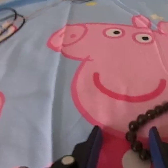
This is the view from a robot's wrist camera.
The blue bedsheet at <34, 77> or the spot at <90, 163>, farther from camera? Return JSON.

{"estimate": "blue bedsheet at <34, 77>"}

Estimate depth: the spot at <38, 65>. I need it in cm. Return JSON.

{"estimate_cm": 19.4}

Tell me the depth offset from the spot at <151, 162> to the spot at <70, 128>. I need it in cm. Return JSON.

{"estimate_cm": 3.2}

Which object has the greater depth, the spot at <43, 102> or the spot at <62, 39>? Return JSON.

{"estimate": "spot at <62, 39>"}

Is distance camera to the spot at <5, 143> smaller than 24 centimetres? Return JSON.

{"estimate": true}

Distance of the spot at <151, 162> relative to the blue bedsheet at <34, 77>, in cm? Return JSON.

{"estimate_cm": 15.3}

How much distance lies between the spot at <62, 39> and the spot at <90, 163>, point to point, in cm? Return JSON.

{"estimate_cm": 18.9}

